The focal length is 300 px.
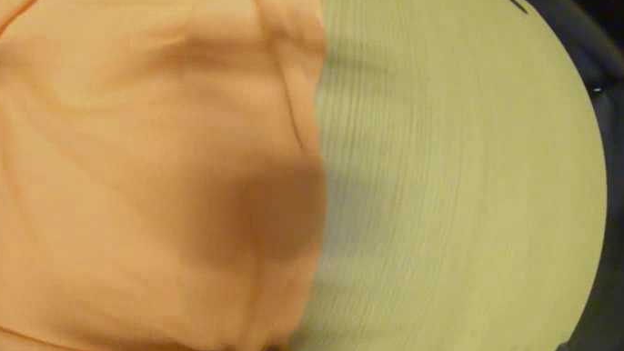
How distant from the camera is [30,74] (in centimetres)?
9.6

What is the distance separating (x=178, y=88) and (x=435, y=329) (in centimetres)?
20.0

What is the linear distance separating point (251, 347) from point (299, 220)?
7.3 cm

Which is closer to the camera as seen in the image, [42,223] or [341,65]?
[42,223]

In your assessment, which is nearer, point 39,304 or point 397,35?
point 39,304

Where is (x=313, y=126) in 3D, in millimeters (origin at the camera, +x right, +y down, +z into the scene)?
(1, -25, 133)

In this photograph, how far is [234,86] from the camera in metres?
0.125

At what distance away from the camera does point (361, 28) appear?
0.159 m

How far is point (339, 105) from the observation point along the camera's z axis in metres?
0.144

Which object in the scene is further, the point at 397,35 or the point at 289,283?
the point at 397,35

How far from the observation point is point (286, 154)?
12.7cm

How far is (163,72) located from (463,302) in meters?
0.217

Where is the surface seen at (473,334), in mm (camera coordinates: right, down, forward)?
(120, 109, 149)

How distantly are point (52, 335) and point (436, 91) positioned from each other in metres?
0.268

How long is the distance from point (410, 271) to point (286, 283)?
0.220ft

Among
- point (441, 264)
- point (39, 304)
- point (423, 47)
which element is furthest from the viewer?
point (423, 47)

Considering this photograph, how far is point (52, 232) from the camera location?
9.1 centimetres

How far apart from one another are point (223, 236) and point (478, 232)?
0.147 m

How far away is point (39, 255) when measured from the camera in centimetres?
8.7

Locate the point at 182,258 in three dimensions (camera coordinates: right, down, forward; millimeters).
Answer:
(-54, 39, 108)

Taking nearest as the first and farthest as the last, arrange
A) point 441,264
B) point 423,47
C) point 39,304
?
point 39,304
point 441,264
point 423,47

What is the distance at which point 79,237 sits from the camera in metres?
0.095

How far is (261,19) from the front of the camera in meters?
0.136
